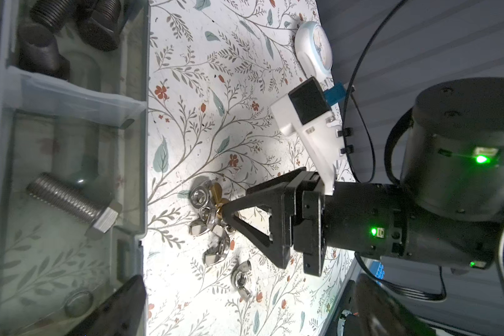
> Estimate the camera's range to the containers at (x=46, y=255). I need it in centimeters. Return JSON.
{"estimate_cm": 13.6}
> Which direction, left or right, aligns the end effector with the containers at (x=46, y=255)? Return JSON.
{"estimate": "left"}
